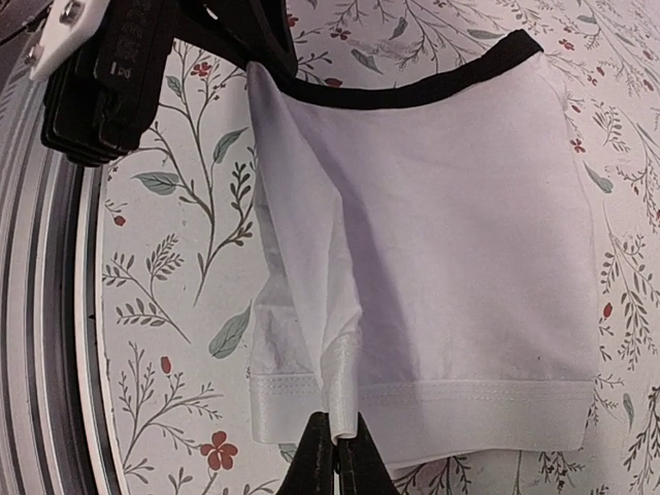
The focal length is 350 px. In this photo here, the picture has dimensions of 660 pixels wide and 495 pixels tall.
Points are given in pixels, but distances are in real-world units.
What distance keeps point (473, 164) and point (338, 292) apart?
0.106m

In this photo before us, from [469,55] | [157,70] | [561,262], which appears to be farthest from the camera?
[469,55]

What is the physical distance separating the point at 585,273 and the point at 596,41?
0.888ft

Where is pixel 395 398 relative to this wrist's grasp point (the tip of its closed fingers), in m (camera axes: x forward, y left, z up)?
(0.044, -0.026, -0.013)

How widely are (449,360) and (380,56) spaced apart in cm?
19.6

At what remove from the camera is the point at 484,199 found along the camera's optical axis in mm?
169

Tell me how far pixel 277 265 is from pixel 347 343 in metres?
0.063

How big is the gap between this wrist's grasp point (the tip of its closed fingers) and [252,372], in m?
0.068

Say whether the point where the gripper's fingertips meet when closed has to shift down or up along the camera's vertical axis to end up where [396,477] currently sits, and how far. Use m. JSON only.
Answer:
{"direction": "down", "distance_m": 0.053}

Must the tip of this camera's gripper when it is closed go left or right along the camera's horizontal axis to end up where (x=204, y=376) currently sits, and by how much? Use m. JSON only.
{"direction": "left", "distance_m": 0.061}

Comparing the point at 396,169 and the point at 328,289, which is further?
the point at 396,169

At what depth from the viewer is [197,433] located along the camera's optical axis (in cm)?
14.1

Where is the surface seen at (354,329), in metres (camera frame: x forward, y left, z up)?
(0.121, -0.008, -0.030)

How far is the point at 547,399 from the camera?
0.444 feet

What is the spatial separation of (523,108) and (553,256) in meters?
0.094

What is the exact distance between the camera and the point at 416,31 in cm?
22.8

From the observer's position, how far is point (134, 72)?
0.068 metres

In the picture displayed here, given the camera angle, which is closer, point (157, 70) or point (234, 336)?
point (157, 70)

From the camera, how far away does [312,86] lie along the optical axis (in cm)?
20.0

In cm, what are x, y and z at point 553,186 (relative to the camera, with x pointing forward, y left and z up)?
(16.8, -12.4, 3.3)

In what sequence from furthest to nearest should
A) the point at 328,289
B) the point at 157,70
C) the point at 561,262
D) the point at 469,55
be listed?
the point at 469,55 → the point at 561,262 → the point at 328,289 → the point at 157,70

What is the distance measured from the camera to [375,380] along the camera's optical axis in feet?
0.457

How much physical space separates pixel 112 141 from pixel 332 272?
0.089 meters

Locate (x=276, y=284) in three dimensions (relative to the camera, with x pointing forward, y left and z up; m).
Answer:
(0.163, 0.026, -0.018)

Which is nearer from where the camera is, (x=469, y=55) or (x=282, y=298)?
(x=282, y=298)

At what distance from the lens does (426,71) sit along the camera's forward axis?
0.212 meters

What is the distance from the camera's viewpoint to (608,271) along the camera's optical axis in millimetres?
164
